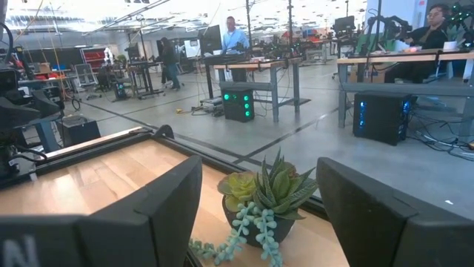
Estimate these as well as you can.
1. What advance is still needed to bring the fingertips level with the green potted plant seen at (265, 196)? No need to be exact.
6 in
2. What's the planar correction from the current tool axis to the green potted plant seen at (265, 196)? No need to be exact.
1 in right, 5 in down
